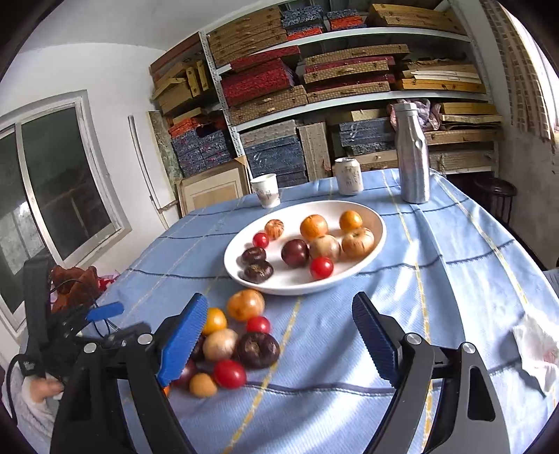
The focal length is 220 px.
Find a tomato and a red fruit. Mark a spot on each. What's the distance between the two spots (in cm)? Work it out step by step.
Tomato: at (230, 374), depth: about 16.5 cm
Red fruit: at (257, 323), depth: about 21.9 cm
Difference across the image: about 3.9 cm
Depth difference = 21.9 - 16.5 = 5.4 cm
Distance = sqrt(difference across the image^2 + depth difference^2) = sqrt(3.9^2 + 5.4^2) = 6.7 cm
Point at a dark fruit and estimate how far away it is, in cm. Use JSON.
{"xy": [257, 349], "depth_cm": 19.0}
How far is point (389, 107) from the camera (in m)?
1.084
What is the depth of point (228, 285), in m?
0.330
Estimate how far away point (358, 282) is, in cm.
26.1
